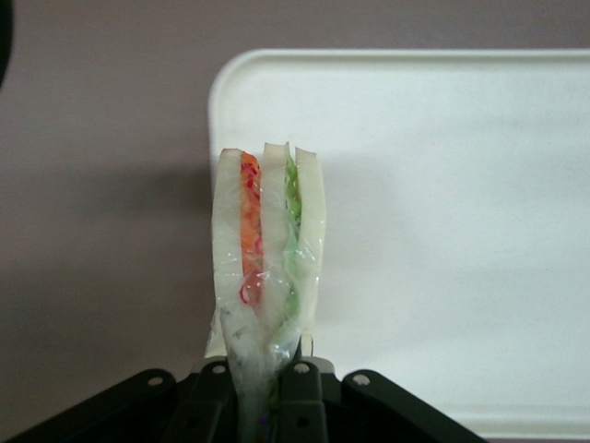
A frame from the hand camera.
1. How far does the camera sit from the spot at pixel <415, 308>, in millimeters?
254 mm.
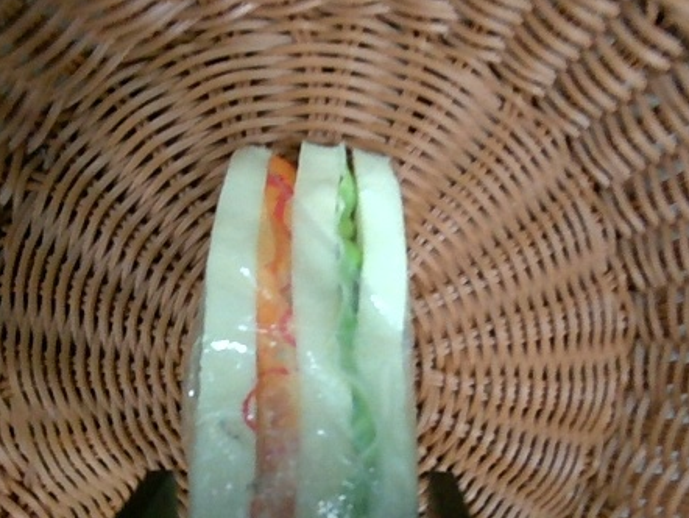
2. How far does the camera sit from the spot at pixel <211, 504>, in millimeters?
116 mm.
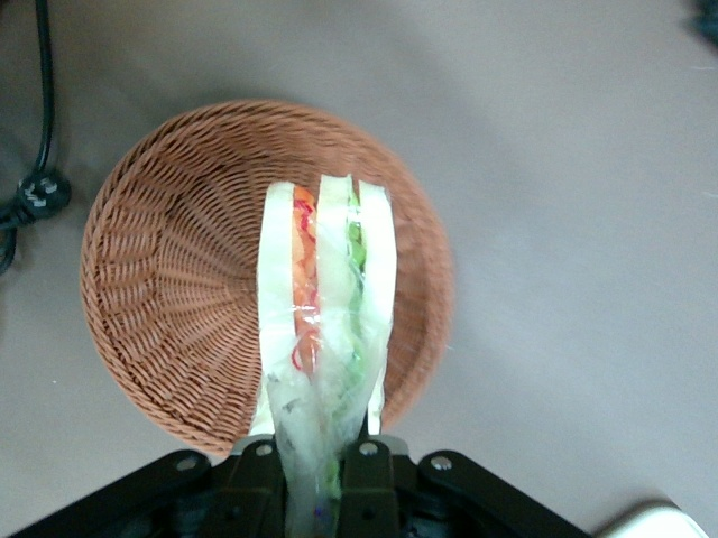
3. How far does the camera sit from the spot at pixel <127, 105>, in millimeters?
366 mm.
